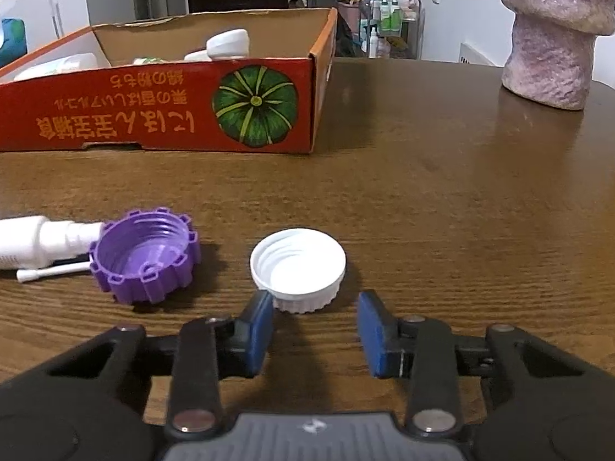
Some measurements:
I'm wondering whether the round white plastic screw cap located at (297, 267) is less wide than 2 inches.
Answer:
yep
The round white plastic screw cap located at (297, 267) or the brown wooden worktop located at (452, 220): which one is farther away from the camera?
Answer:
brown wooden worktop
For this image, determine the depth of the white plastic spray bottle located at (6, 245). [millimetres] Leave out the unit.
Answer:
171
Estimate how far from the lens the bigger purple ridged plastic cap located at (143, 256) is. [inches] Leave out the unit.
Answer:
7.7
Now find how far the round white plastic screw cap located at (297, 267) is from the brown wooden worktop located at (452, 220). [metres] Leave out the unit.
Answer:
0.107
